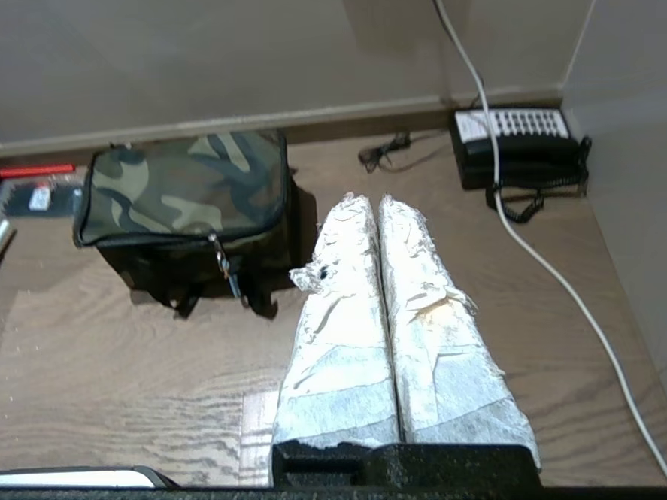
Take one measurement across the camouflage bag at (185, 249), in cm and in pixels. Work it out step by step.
Physical size ≈ 28.6 cm
Endpoints: (183, 140), (187, 314)
Apparent size = √((187 − 183)² + (314 − 140)²) = 174 px
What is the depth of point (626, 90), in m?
0.70
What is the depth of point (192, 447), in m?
0.69
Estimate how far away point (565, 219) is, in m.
0.83
